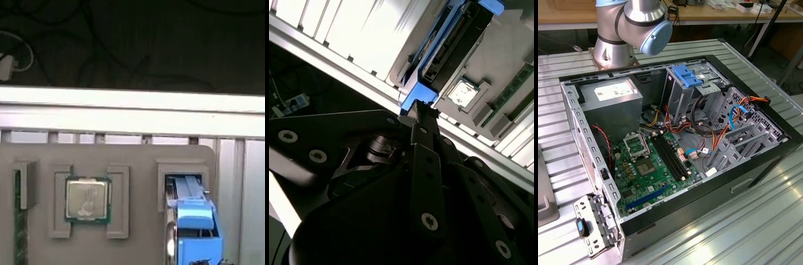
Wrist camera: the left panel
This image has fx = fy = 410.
Operator: How wide does the processor chip at pixel <85, 201> measure, in cm? Format: JSON
Robot: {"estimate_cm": 3.6}
